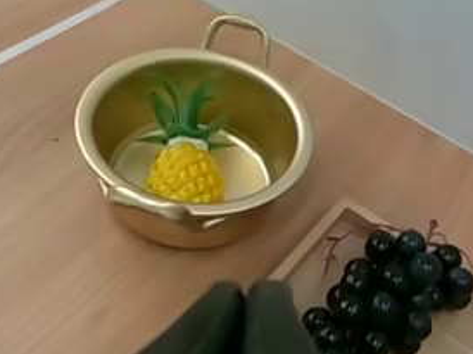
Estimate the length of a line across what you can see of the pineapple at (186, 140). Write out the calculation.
Real size ~ 6.7 cm
Endpoints: (140, 138), (226, 143)
Size in the image = sqrt((226 - 140)**2 + (143 - 138)**2) = 86 px
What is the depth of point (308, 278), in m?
0.472
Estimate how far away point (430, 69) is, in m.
0.595
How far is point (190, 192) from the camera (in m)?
0.452
